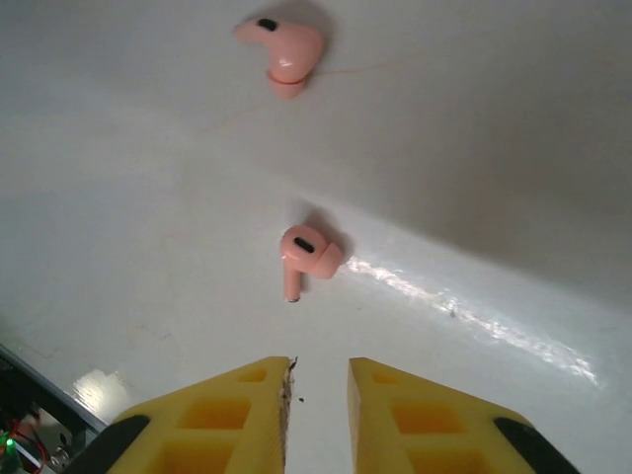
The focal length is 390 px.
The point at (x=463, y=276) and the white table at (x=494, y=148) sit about 4.1 cm from each other.
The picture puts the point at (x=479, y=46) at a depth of 10.2 cm.
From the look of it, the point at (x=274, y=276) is 15.7 cm from the camera.
